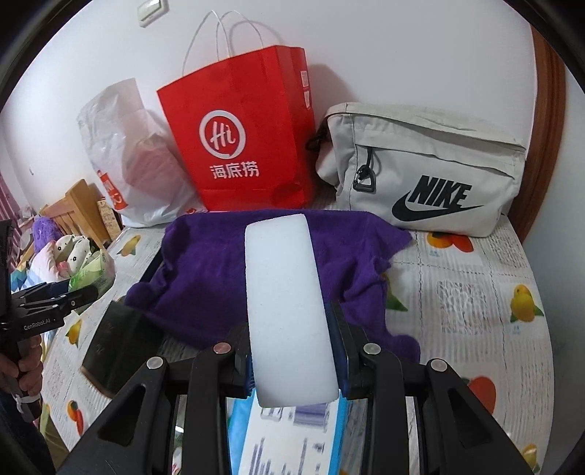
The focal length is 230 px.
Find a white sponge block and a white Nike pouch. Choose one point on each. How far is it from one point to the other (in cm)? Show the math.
White sponge block: pixel (293, 367), depth ~ 7.6 cm
White Nike pouch: pixel (425, 168), depth ~ 24.7 cm
Difference across the image ~ 22.5 cm
Depth difference = 24.7 - 7.6 = 17.1 cm
Distance = sqrt(difference across the image**2 + depth difference**2) = sqrt(22.5**2 + 17.1**2) = 28.3 cm
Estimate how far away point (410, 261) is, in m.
0.28
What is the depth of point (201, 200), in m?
0.44
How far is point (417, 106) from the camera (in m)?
0.26
